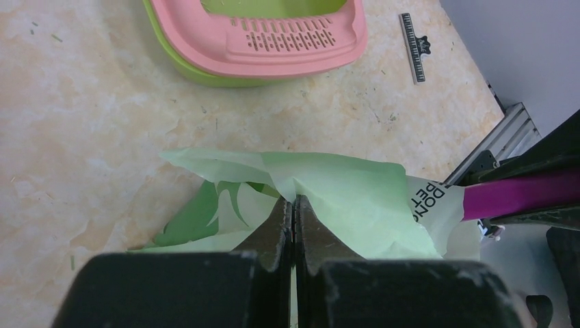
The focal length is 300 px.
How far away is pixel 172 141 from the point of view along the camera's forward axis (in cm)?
36.1

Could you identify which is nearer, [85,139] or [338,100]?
[85,139]

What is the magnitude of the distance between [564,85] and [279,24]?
66.8 cm

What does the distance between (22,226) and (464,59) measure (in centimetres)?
80.2

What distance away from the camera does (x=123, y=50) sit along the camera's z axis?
35.6 cm

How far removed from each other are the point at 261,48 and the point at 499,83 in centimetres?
67.9

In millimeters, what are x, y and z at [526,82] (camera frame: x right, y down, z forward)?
(541, -191, 681)

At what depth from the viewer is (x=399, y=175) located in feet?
0.671

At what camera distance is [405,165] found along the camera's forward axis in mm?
516

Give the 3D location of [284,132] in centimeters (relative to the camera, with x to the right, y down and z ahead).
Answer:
(-1.5, -4.5, 42.8)

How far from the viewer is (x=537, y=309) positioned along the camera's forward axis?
21.16 inches

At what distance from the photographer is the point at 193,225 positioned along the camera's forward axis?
316 millimetres

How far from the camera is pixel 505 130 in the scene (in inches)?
26.02

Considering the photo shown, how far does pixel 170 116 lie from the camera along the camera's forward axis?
36.5 cm

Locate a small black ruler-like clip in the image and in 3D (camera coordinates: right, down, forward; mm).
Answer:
(414,48), at (233, -227, 574)

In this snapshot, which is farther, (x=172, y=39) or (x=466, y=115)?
(x=466, y=115)

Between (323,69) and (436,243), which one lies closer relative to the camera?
(436,243)
